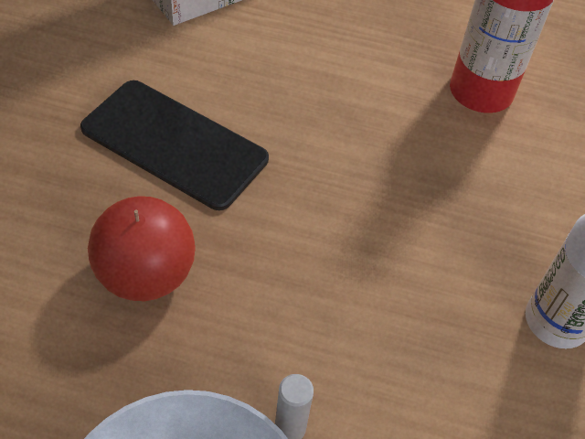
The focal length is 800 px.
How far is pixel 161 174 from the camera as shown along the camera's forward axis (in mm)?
647

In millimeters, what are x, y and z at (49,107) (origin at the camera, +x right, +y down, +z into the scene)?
(-210, -97, 692)

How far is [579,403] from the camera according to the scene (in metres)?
0.56

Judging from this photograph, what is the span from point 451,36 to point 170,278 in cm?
39.5

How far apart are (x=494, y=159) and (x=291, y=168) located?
177 millimetres

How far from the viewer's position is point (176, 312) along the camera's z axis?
0.58 meters

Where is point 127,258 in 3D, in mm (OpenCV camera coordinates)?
(-110, 26, 535)

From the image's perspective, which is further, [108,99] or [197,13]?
[197,13]

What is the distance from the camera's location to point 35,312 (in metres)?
0.58

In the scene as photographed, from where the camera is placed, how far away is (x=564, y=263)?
0.53 meters

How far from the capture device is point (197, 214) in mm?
635

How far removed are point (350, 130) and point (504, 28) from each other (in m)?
0.15

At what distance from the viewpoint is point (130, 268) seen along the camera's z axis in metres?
0.54

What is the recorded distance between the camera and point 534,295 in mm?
584

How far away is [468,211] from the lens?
65.3 centimetres

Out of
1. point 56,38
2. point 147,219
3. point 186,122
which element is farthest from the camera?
point 56,38

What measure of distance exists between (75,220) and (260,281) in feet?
0.50

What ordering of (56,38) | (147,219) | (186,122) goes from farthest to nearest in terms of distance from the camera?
(56,38)
(186,122)
(147,219)

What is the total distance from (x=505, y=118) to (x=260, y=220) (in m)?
0.25

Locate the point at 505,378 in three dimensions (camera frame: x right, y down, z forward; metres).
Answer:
(0.152, 0.113, 0.568)

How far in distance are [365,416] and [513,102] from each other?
339 millimetres

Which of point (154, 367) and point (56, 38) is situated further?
point (56, 38)

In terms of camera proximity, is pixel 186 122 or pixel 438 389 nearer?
pixel 438 389
